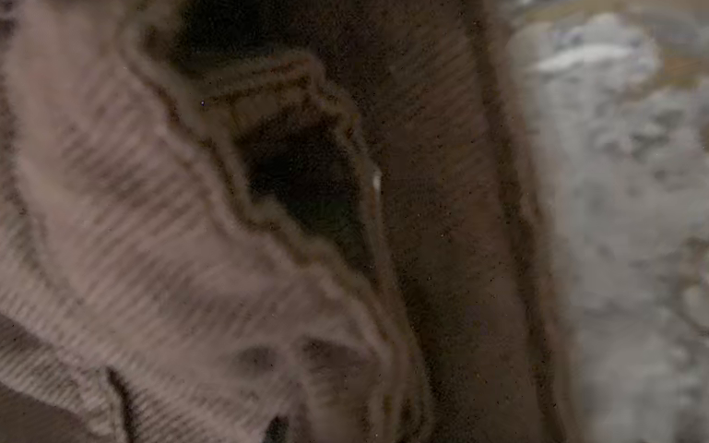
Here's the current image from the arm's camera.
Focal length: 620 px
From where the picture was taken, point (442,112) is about 0.078 meters away.
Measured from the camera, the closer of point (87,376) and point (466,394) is point (466,394).
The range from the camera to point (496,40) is 0.073 meters.
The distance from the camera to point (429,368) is 0.088 meters.
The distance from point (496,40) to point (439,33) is 0.007 meters.
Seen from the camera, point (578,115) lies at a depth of 0.072 meters.
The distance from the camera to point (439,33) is 0.075 meters.
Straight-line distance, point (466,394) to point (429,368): 0.005 meters.
